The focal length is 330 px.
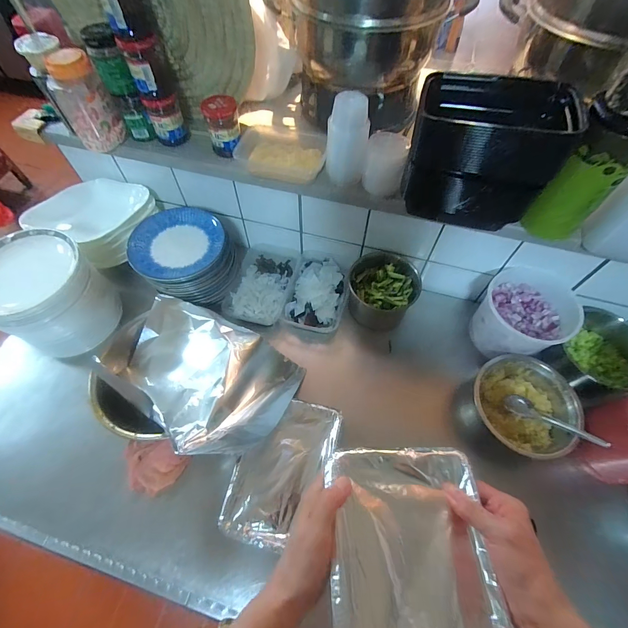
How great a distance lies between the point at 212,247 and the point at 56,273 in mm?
285

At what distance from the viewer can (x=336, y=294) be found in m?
0.768

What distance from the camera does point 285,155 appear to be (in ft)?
2.125

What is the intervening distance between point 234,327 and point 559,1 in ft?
2.672

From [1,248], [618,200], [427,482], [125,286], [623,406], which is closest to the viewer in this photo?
[427,482]

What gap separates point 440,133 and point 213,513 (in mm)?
763

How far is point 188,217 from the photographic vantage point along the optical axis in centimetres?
75.5

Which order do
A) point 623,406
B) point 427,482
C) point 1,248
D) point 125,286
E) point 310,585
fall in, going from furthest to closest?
point 125,286
point 1,248
point 623,406
point 427,482
point 310,585

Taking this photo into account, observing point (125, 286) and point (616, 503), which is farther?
point (125, 286)

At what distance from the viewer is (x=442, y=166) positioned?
0.565 m

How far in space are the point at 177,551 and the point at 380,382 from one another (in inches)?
19.30

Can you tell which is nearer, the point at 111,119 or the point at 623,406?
the point at 623,406

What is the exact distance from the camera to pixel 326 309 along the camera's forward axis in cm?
75.1

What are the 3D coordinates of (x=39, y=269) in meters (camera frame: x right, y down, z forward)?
(-0.509, -0.082, 0.616)

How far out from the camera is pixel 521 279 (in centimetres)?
72.4

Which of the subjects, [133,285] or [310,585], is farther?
[133,285]

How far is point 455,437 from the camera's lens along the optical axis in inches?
26.98

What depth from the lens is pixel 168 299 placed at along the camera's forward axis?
0.724 metres

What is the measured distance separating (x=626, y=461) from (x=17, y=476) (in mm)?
1154

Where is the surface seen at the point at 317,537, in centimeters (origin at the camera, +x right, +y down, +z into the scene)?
(0.3, 20.5, 30.6)

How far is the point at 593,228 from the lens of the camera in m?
0.556

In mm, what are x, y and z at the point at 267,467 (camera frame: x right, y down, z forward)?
(-86, 280, 606)

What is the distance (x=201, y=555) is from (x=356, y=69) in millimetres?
918
